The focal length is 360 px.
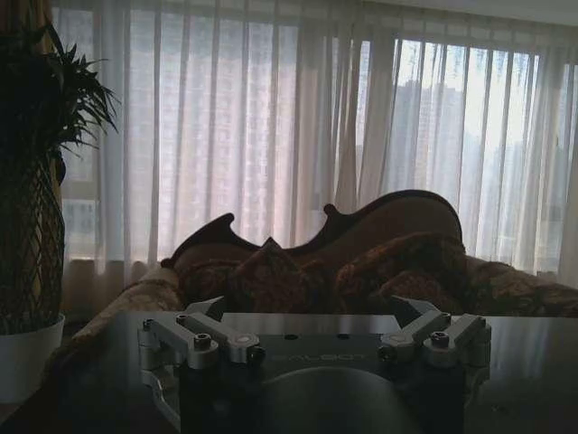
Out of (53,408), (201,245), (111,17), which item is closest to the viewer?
(53,408)

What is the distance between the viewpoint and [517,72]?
2.736 metres

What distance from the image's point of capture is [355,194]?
2614mm

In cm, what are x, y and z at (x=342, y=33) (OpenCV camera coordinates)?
(37.2, -132.5, 251.8)

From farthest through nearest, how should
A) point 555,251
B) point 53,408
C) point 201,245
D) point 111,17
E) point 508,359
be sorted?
point 555,251 > point 111,17 > point 201,245 > point 508,359 > point 53,408

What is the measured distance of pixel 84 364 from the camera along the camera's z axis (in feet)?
1.623

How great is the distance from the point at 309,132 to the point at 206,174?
2.588 feet

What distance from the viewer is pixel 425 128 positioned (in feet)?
8.820

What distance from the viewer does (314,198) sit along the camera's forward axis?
2612 millimetres

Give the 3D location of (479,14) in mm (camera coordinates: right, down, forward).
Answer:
(1415, -1541, 2651)

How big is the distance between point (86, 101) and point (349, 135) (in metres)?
1.667

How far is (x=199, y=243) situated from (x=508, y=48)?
2.723 m

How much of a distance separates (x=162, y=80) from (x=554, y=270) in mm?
3397

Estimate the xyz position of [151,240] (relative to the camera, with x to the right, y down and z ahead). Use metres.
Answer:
(-0.968, 0.134, 2.477)

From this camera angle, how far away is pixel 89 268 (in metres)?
2.491

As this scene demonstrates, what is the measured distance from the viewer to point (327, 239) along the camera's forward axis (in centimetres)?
201.5

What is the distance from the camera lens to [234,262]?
1.720 m

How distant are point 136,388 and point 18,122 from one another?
5.463ft

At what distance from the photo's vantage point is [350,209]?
2.619 m

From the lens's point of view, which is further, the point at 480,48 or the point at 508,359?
the point at 480,48

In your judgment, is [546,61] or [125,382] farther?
[546,61]

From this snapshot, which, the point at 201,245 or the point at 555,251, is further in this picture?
the point at 555,251

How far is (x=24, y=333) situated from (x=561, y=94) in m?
3.873
